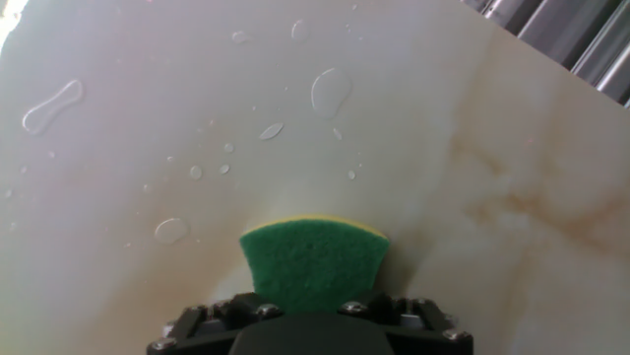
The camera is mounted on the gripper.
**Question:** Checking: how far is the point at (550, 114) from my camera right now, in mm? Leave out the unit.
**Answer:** 267

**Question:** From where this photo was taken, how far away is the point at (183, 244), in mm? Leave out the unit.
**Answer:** 267

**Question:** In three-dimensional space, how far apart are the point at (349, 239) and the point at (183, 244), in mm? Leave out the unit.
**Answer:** 122

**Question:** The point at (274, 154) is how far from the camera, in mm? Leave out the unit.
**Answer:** 266

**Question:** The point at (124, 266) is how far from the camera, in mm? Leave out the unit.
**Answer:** 267

